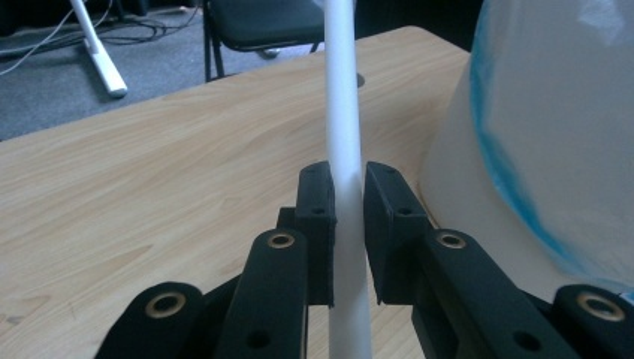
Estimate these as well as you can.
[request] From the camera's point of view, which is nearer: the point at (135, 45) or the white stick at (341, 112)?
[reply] white stick at (341, 112)
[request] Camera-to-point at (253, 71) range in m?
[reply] 0.452
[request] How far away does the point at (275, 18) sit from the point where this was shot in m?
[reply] 0.948
